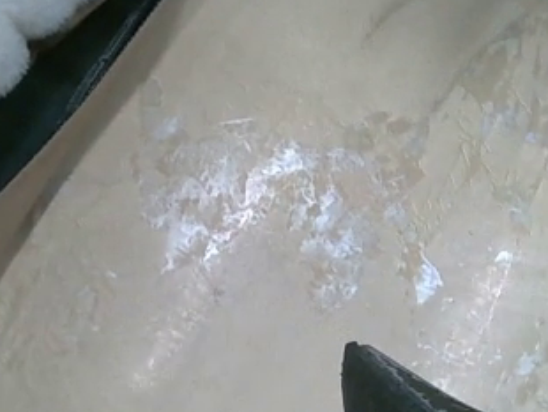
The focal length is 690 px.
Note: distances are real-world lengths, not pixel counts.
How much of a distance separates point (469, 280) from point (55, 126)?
247mm

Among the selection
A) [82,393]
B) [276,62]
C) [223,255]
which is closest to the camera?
[82,393]

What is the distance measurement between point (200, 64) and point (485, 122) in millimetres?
172

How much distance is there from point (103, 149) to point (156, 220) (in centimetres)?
5.2

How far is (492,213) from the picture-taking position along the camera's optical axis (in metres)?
0.410

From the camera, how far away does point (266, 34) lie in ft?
1.389

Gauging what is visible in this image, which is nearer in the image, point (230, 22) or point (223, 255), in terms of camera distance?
point (223, 255)

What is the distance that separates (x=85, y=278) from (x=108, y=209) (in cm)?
4.1

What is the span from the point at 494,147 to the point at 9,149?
0.280 metres

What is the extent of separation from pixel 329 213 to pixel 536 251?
11.9cm

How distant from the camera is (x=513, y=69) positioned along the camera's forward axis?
440mm

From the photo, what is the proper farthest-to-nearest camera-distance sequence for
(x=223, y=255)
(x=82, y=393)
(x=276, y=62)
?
1. (x=276, y=62)
2. (x=223, y=255)
3. (x=82, y=393)

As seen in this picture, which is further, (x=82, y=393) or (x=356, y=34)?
(x=356, y=34)

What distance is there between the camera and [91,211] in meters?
0.376

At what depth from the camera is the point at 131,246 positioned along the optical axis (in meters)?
0.373

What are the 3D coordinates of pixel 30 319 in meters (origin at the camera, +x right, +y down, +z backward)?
(-0.130, 0.060, -0.353)

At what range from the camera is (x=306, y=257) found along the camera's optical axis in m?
0.386

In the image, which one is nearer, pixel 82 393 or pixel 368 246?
pixel 82 393

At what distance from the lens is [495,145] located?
423mm

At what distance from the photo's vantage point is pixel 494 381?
0.380 metres

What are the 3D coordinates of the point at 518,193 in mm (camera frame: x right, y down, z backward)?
(140, -7, -415)

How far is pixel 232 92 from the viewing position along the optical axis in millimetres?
409

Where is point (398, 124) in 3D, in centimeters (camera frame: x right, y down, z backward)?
(7.2, -4.7, -41.8)
